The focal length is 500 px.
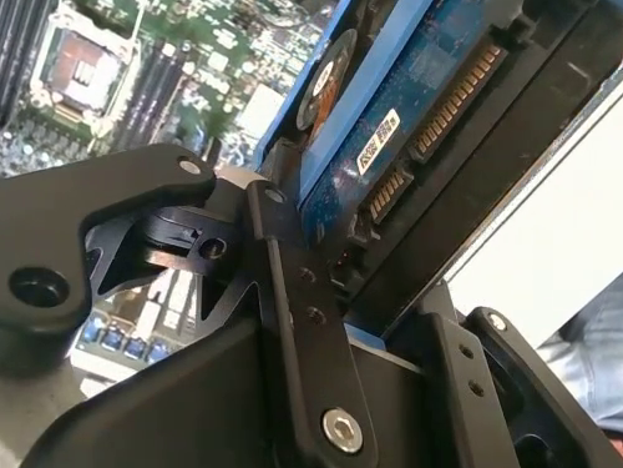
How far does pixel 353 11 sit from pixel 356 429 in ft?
0.467

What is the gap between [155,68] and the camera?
1.383 ft

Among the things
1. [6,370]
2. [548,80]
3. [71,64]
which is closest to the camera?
[6,370]

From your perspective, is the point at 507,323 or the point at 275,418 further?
the point at 507,323

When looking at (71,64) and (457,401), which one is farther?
(71,64)

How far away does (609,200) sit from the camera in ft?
1.746

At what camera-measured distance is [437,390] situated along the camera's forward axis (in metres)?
0.090

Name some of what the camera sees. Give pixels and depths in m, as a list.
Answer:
- disk (408, 109): 0.105 m

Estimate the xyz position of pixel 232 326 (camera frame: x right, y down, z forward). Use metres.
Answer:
(-0.013, 0.016, 0.085)

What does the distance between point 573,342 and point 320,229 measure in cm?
105.9

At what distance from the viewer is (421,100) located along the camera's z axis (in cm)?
10.1

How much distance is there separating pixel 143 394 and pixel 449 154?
68mm

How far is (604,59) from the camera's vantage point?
0.082 m

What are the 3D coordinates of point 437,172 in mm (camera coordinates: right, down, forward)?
(25, -12, 98)

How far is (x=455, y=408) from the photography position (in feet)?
0.271

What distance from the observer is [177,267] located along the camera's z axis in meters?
0.109

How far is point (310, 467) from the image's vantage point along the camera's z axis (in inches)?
2.43

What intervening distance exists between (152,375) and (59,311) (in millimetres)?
15
